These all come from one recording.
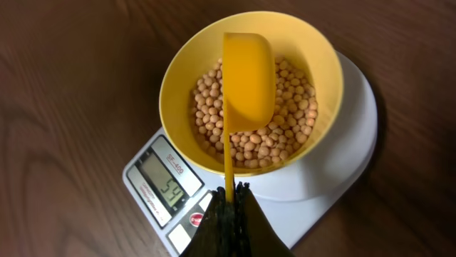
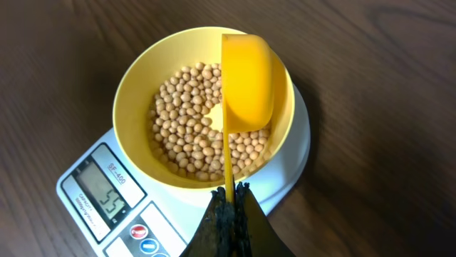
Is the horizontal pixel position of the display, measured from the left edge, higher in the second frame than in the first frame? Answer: No.
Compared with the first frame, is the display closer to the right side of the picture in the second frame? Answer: No.
